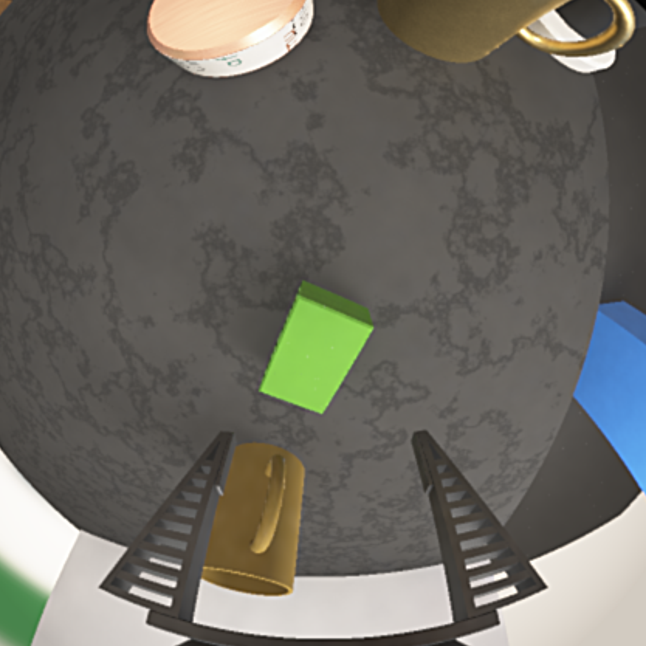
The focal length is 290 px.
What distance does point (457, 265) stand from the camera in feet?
0.53

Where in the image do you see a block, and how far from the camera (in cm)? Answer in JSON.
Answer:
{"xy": [315, 347], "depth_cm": 15.5}

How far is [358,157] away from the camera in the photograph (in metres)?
0.14

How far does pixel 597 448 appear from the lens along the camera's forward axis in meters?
1.30

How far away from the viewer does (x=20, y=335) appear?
0.19 m

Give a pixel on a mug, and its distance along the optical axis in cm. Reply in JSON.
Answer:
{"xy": [245, 521], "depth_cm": 16.0}

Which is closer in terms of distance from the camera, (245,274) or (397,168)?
(397,168)

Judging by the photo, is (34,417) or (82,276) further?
(34,417)

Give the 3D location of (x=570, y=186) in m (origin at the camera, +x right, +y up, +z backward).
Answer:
(0.166, 0.095, -0.131)

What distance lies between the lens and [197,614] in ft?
1.05

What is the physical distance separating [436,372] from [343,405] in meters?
0.07

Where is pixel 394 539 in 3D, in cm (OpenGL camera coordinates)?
(10.1, -29.5, -31.4)

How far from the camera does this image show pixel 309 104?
4.95 inches

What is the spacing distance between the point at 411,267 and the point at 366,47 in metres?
0.13

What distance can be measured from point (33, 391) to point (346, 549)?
1.566 feet

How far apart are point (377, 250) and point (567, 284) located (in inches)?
5.84

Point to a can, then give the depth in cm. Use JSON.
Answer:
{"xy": [239, 37], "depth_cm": 8.3}

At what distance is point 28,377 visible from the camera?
0.22 meters

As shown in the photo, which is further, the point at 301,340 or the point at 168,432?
the point at 168,432

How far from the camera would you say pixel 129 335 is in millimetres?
188
